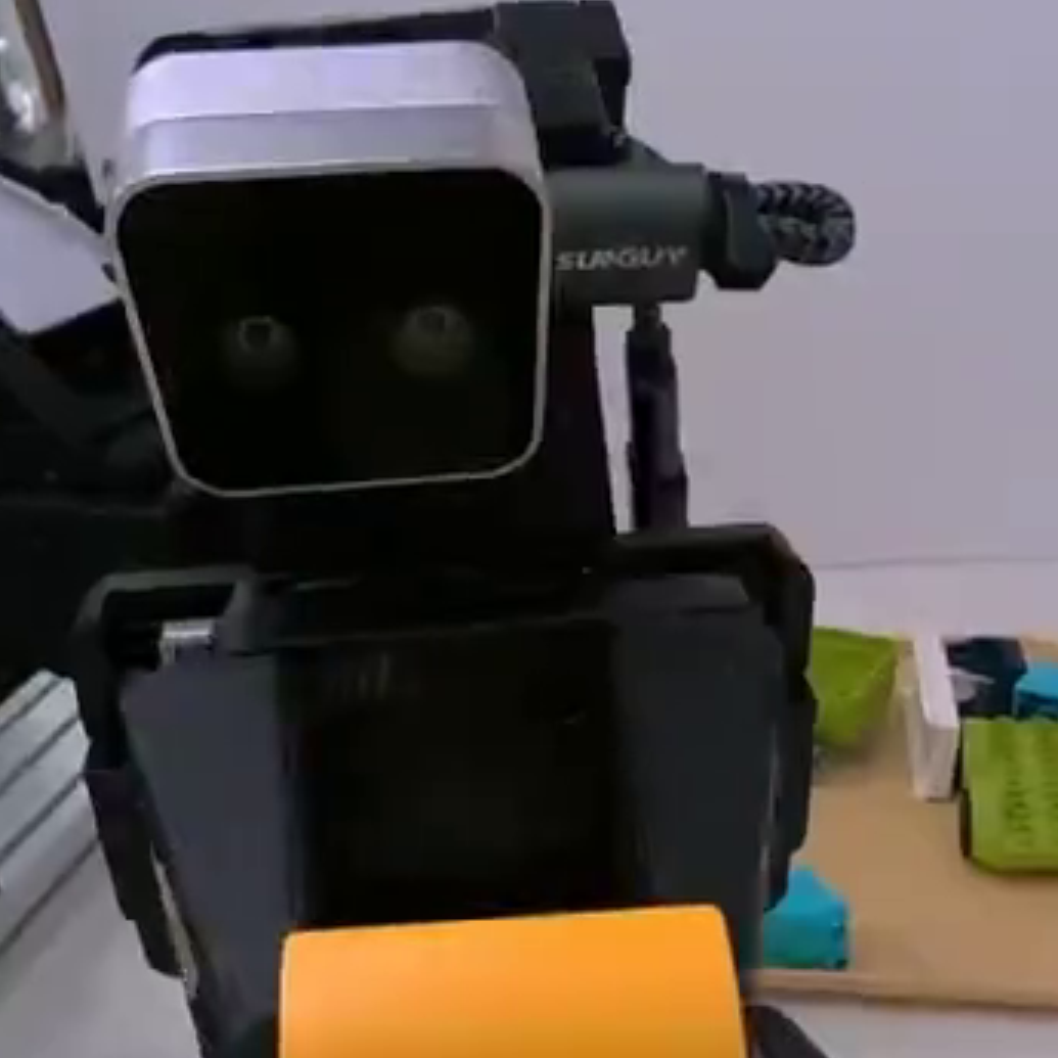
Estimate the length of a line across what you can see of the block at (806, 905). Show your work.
Actual size: about 3.7 cm
Endpoints: (806, 869), (806, 967)
Size in pixels = 967 - 869 = 98 px
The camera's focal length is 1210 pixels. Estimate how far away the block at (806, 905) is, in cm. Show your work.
Distance from the camera = focal length * actual size / size in pixels = 1210 * 3.7 / 98 = 45.7 cm
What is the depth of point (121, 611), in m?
0.161
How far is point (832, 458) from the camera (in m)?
0.750
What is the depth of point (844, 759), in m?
0.582
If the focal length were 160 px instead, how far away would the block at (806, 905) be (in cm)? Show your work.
Distance from the camera = focal length * actual size / size in pixels = 160 * 3.7 / 98 = 6.0 cm
